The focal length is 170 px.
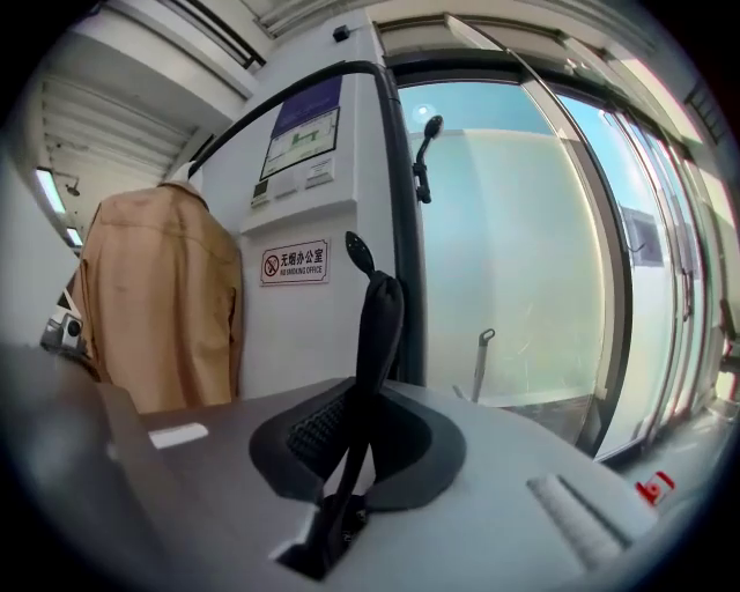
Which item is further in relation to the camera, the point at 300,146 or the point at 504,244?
the point at 504,244

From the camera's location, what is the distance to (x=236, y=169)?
58.6cm

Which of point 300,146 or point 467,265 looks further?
point 467,265

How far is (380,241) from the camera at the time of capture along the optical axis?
0.360 metres

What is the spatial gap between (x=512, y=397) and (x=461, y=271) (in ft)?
1.921

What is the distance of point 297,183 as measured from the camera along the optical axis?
0.431 m

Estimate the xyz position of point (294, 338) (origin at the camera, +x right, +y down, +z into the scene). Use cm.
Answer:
(-20.5, 12.7, 46.1)

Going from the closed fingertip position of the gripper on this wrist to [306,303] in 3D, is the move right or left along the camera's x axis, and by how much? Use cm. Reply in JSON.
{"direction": "left", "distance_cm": 15.5}

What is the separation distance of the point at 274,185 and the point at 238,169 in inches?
14.57

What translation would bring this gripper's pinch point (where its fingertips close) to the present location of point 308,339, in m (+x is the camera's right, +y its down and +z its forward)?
(-0.151, 0.071, 0.338)

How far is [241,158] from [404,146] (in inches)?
35.33

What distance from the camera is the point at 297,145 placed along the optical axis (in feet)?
1.485

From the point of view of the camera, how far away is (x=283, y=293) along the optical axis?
1.582 feet

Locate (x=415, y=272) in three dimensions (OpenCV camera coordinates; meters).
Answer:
(0.038, -0.016, 0.136)

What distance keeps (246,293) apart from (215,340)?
0.189 metres

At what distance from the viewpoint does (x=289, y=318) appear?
470mm

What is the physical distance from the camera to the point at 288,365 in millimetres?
463

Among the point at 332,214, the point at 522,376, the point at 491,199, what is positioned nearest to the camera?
the point at 332,214

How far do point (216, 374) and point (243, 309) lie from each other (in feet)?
0.771

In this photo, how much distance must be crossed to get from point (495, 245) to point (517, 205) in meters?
0.230

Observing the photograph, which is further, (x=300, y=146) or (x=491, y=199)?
(x=491, y=199)

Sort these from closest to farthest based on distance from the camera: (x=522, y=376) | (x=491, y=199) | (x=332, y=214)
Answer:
(x=332, y=214) < (x=522, y=376) < (x=491, y=199)

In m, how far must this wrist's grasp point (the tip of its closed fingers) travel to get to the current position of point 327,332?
0.335

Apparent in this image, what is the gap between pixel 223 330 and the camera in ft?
1.537

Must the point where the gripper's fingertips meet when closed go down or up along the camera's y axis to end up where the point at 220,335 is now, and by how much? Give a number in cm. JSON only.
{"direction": "down", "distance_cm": 8.4}

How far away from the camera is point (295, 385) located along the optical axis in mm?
452

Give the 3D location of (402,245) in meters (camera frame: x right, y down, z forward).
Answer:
(0.029, -0.039, 0.141)
